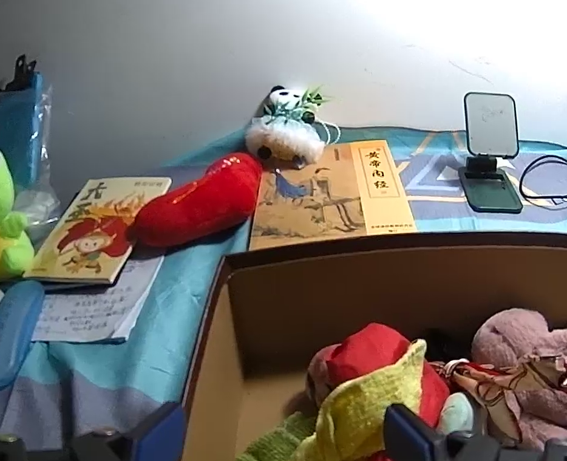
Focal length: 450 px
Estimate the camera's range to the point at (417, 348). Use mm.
228 millimetres.

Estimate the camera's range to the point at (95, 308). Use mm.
467 millimetres.

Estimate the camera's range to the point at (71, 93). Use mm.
643 millimetres.

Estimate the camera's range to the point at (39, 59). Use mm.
610 millimetres.

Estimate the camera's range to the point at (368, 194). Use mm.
535 millimetres.

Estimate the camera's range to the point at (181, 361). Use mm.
390 millimetres.

